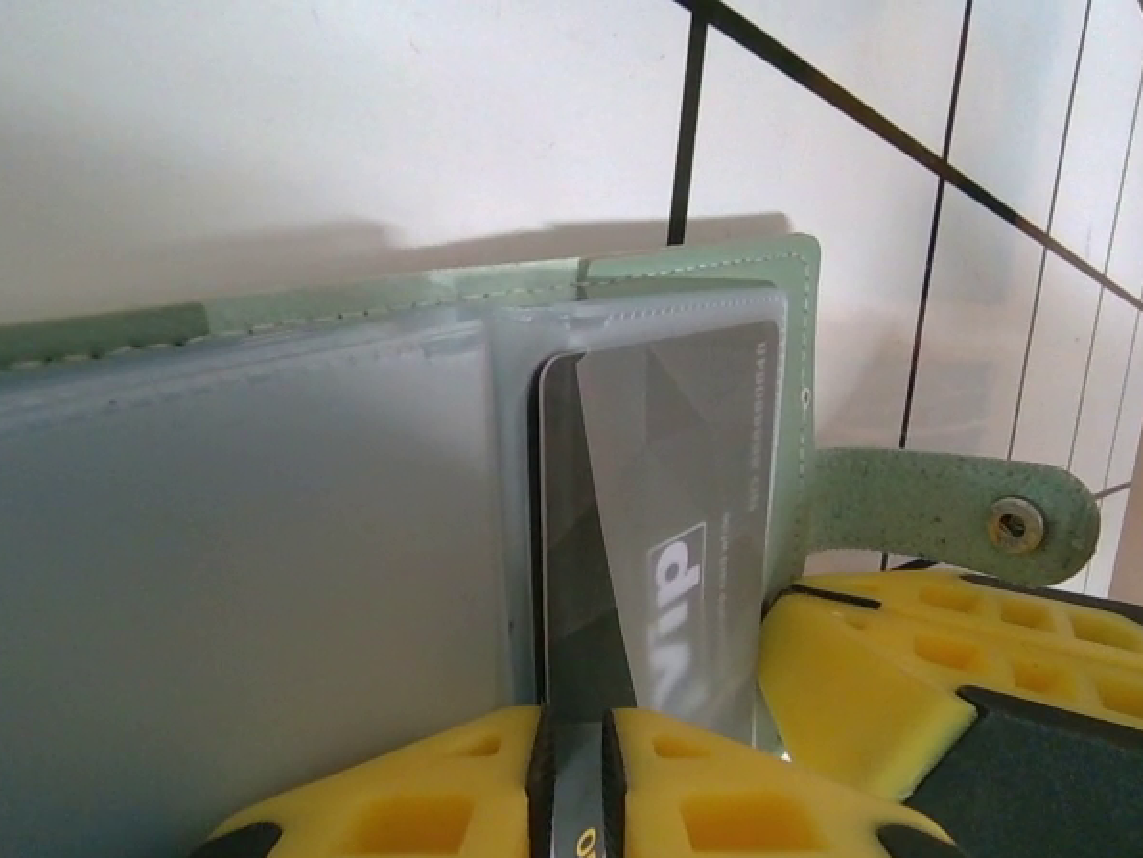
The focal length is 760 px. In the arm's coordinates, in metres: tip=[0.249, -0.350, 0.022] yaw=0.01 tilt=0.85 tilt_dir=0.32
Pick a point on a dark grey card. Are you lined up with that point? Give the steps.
Dark grey card: at (681, 503)
Where the gripper would land if lowered vertically: (566, 735)
Gap right in the image ≈ 0.022 m
Gap up in the image ≈ 0.026 m
Image right, in the arm's axes = (cos(yaw), sin(yaw)) = (cos(0.01), sin(0.01)) = (1.000, 0.010)
Image up, in the arm's axes = (-sin(yaw), cos(yaw)) = (-0.010, 1.000)
Move = gap right × image right + gap up × image up = 0.022 × (1.000, 0.010) + 0.026 × (-0.010, 1.000) = (0.022, 0.026) m
Goal = tip + move = (0.249, -0.350) + (0.022, 0.026) = (0.271, -0.324) m
Distance to move = √(0.022² + 0.026²) = 0.034 m
Lined up (within 0.02 m)? 0.034 ≥ 0.02, so no
